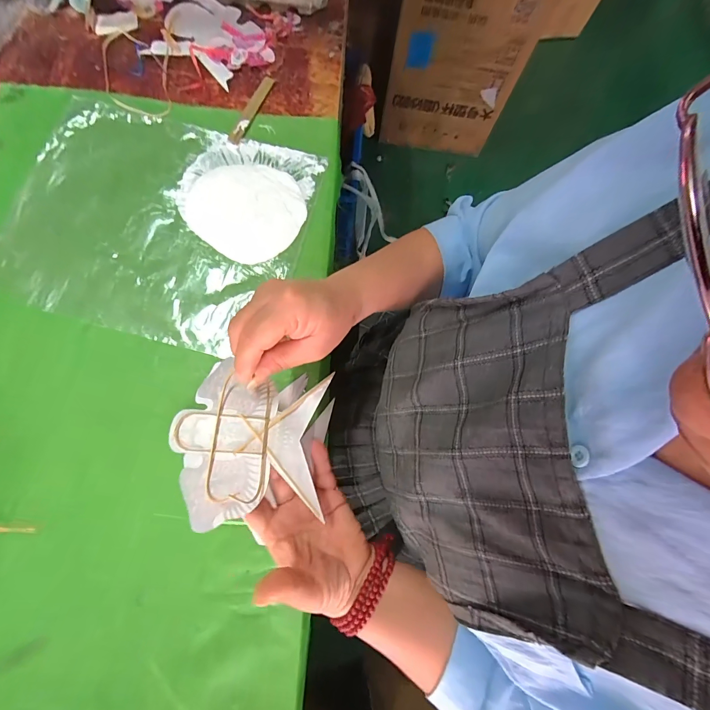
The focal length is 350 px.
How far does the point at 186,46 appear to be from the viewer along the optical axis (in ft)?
1.603

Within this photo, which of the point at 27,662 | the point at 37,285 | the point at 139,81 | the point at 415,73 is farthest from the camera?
the point at 415,73

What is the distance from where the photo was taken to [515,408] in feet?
0.718

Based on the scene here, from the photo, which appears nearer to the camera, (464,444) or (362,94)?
(464,444)

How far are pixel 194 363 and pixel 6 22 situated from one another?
0.576 meters

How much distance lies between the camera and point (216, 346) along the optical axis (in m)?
0.390

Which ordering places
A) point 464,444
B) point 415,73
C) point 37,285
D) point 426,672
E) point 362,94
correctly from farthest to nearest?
point 415,73
point 362,94
point 37,285
point 426,672
point 464,444

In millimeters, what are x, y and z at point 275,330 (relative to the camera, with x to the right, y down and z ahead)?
(-58, -18, 252)

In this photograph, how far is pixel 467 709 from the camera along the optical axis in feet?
0.871

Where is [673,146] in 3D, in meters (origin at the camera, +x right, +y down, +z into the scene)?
(0.173, -0.113, 0.188)

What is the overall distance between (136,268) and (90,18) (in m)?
0.405

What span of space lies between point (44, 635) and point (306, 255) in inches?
17.75

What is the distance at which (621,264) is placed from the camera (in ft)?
0.642

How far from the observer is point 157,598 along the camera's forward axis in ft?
1.078

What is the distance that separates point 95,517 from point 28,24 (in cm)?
67.8

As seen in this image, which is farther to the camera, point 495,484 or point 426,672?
point 426,672

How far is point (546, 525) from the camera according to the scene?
0.204 metres

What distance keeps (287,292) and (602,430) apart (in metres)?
0.213

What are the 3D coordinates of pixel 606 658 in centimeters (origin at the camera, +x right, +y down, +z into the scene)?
(12.2, 14.8, 16.8)

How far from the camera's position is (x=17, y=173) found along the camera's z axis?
17.05 inches

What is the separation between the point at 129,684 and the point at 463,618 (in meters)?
0.306

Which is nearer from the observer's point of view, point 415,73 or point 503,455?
point 503,455

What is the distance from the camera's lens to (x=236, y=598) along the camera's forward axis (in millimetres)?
334
